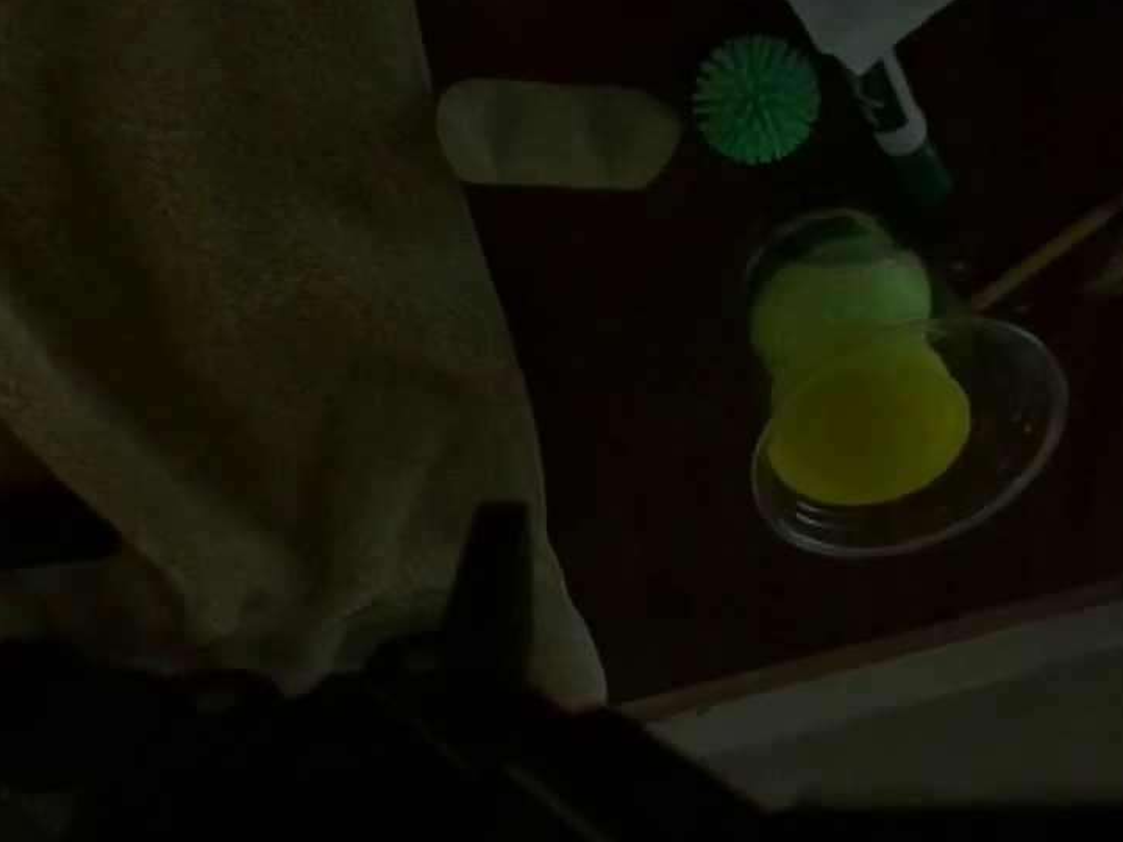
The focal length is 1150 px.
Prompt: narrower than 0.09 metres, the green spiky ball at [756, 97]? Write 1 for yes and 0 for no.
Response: 1

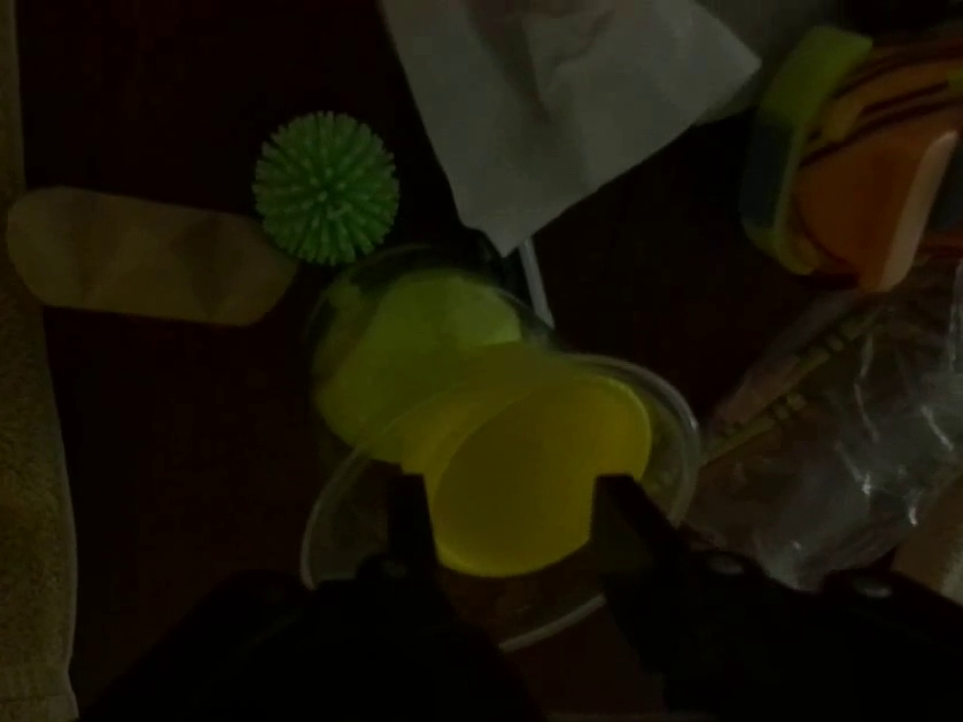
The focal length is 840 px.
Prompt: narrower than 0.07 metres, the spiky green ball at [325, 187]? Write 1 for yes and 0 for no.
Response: 1

